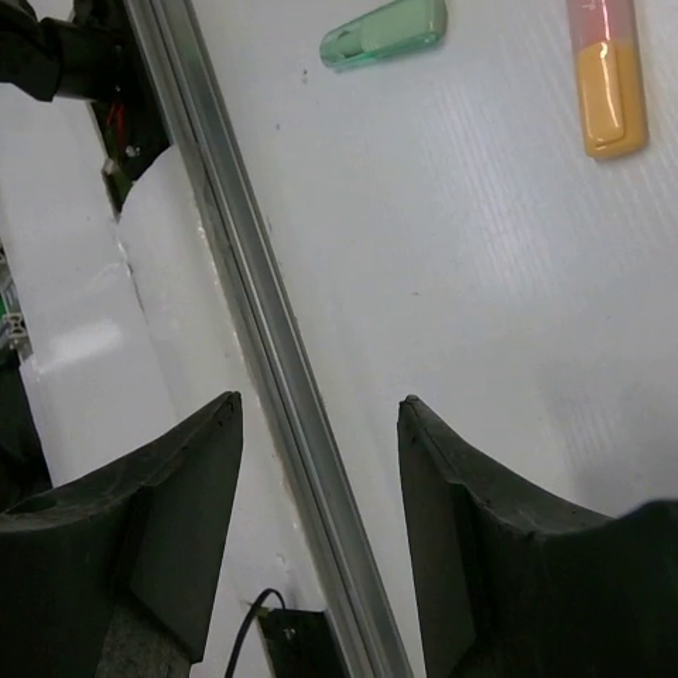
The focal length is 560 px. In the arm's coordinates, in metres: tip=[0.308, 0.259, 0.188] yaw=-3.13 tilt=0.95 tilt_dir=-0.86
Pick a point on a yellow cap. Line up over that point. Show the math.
Yellow cap: pixel (615, 120)
Going straight down, the gripper lands at: (561, 324)
Offset right in the image ~ 0.022 m
Offset up in the image ~ 0.092 m
Image right, in the arm's axes = (cos(yaw), sin(yaw)) = (cos(-3.13), sin(-3.13)) = (-1.000, -0.012)
Image up, in the arm's axes = (-sin(yaw), cos(yaw)) = (0.012, -1.000)
Move = offset right * image right + offset up * image up = 0.022 * (-1.000, -0.012) + 0.092 * (0.012, -1.000) = (-0.021, -0.092) m
New position = tip + move = (0.308, 0.259) + (-0.021, -0.092) = (0.287, 0.167) m
Distance to move = sqrt((-0.021)**2 + (-0.092)**2) = 0.094 m
Lined up to begin with (within 0.02 m)? 0.094 >= 0.02, so no
